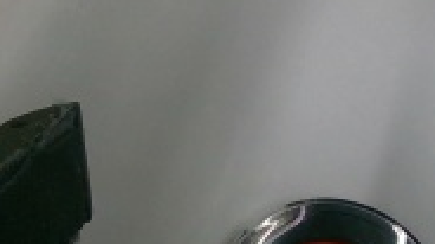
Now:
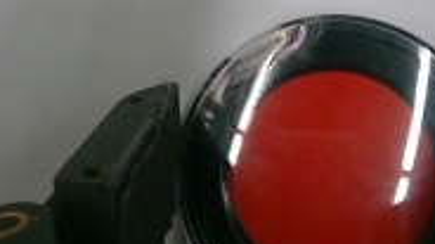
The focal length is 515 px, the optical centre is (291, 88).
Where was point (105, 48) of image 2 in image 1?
[142, 214]
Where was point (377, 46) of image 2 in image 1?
[359, 223]
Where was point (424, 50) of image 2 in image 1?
[397, 229]
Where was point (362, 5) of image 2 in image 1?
[348, 188]
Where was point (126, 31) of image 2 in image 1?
[160, 201]
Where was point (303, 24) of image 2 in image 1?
[303, 205]
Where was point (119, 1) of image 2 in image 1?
[157, 176]
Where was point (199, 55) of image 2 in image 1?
[218, 223]
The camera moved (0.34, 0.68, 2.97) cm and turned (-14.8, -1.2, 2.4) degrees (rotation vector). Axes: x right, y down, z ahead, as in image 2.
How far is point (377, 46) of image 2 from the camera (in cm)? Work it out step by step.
Match in image 1: (359, 223)
Lens distortion: small
Without the rotation = (359, 223) rotated by (14.8, 1.2, -2.4) degrees = (370, 84)
Disparity in y = 84 - 46 = 38 px
Pixels from centre = 84 - 88 = -4 px
Depth = (focal length * move down - pixels from centre * move ahead) / disparity = (515 * 0.68 - (-4) * 2.97) / 38 = (350.2 - (-11.88)) / 38 = 362.08 / 38 = 9.5 cm
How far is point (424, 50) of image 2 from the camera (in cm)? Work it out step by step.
Match in image 1: (397, 229)
Lens distortion: small
Without the rotation = (397, 229) rotated by (14.8, 1.2, -2.4) degrees = (407, 88)
Disparity in y = 88 - 50 = 38 px
Pixels from centre = 88 - 88 = 0 px
Depth = (focal length * move down - pixels from centre * move ahead) / disparity = (515 * 0.68 - 0 * 2.97) / 38 = (350.2 - 0) / 38 = 350.2 / 38 = 9.2 cm
